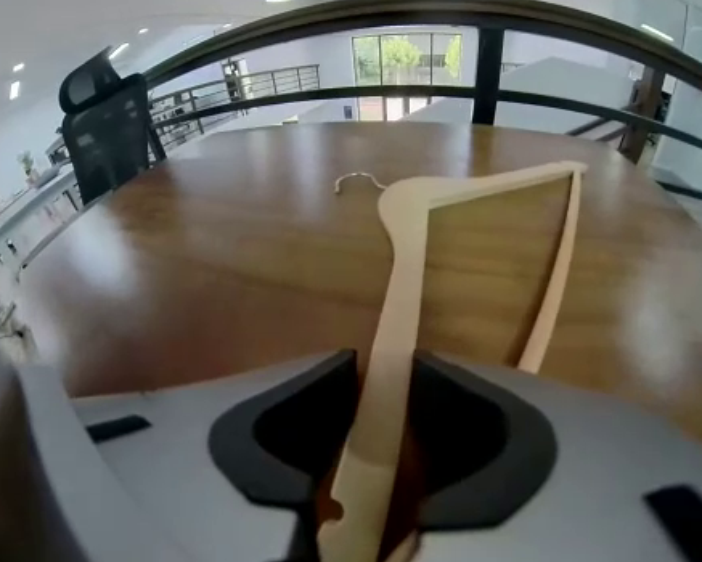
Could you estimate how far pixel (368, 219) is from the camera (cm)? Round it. 19 centimeters
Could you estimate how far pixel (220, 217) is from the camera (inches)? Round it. 9 inches
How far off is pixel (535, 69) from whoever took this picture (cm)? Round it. 106 centimeters
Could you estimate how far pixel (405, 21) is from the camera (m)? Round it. 0.34 meters
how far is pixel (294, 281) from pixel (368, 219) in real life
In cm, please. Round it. 8 centimeters
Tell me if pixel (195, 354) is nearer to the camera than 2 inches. no
